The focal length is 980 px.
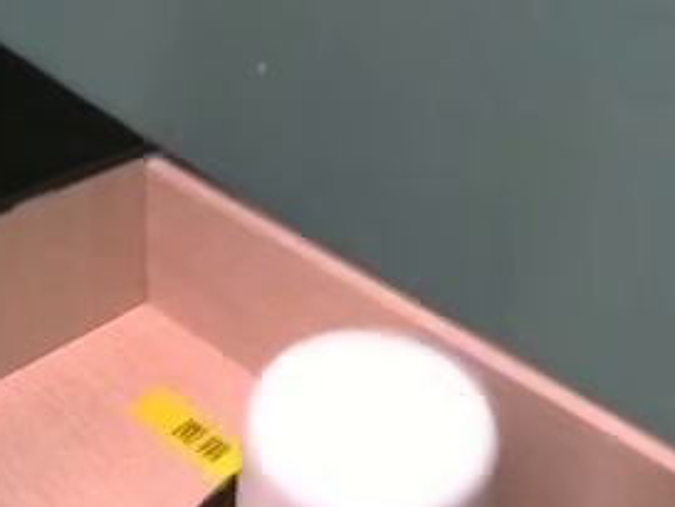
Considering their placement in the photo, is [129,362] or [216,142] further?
[216,142]

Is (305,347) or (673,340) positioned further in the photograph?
(673,340)

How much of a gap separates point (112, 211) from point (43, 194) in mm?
26

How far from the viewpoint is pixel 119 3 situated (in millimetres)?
574

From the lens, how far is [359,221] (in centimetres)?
48.7

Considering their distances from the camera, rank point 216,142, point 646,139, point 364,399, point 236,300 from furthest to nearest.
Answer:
point 216,142
point 646,139
point 236,300
point 364,399

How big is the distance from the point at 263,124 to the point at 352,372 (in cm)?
39.9

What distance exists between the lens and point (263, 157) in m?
0.526

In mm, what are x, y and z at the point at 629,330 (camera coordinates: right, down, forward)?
(117, 31, 395)

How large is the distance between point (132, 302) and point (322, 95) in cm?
19.7

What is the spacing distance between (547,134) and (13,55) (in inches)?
16.80

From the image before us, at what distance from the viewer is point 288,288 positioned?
10.56 inches

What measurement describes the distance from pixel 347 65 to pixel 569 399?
10.58 inches

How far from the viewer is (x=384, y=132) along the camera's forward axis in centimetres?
45.6

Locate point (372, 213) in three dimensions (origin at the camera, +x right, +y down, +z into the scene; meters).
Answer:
(0.016, -0.019, 0.479)

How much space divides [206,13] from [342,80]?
10.2 cm

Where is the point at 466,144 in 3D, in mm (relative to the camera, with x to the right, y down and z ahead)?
(55, -47, 423)

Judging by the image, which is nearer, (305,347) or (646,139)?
(305,347)

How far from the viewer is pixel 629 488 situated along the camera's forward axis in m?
0.216

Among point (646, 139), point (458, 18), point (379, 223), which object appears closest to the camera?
point (646, 139)

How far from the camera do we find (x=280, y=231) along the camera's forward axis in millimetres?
268

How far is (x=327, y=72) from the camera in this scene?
468 millimetres

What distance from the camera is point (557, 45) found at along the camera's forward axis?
14.77 inches
